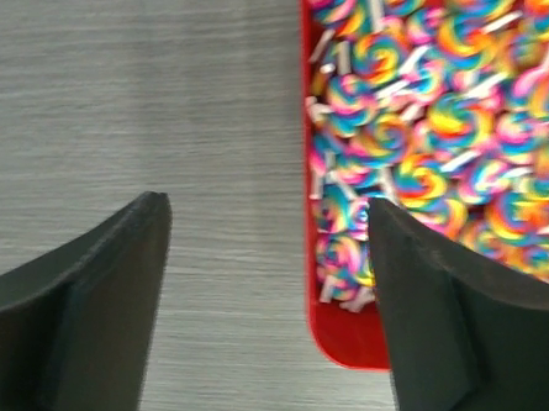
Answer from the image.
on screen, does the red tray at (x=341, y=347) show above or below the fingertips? Below
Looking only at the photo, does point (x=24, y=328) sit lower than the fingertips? Yep
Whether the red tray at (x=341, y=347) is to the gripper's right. Yep
